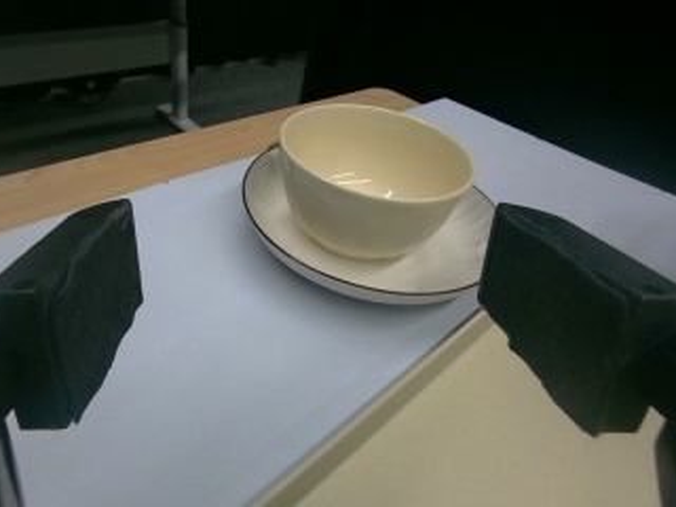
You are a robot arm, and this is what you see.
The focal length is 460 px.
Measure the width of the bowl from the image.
11.1 cm.

